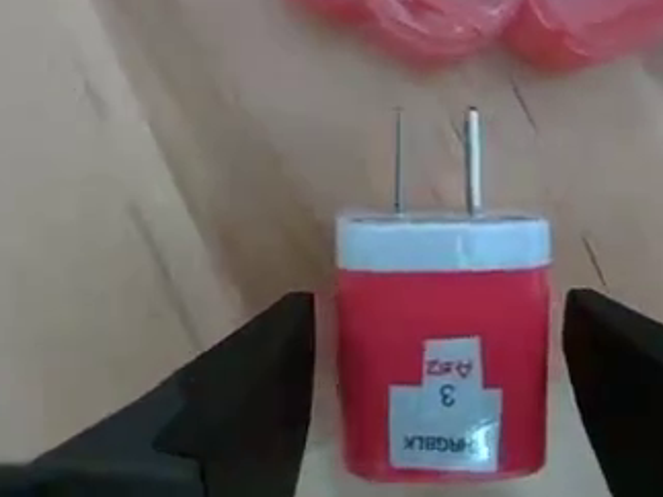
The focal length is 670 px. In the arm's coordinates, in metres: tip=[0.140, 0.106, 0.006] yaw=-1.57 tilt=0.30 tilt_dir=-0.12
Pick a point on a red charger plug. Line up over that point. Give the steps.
Red charger plug: at (446, 362)
Going straight down, the gripper lands at: (441, 312)
Error right in the picture ≈ -0.001 m
Error up in the picture ≈ -0.004 m
Picture right, in the arm's axes = (cos(yaw), sin(yaw)) = (cos(-1.57), sin(-1.57)) = (0.001, -1.000)
Picture up, in the arm's axes = (-sin(yaw), cos(yaw)) = (1.000, 0.001)
Move = error right × picture right + error up × picture up = -0.001 × (0.001, -1.000) + (-0.004) × (1.000, 0.001) = (-0.004, 0.001) m
Goal = tip + move = (0.140, 0.106) + (-0.004, 0.001) = (0.136, 0.107) m
Distance to move = √((-0.004)² + 0.001²) = 0.004 m
Lined up to begin with (within 0.02 m)? 0.004 < 0.02, so yes
